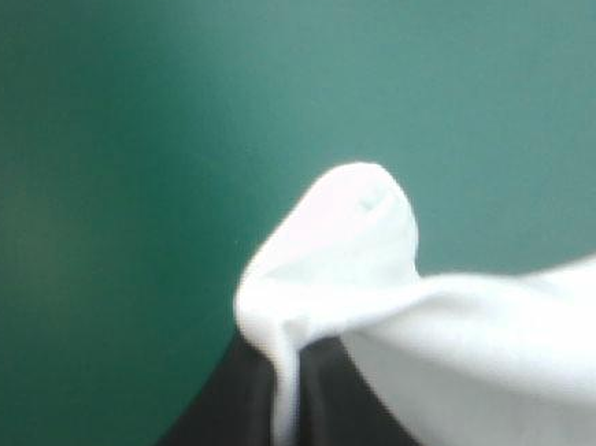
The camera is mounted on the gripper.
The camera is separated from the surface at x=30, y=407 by 452 mm.
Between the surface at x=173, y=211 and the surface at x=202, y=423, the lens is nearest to the surface at x=202, y=423.
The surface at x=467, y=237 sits 442 mm from the camera.
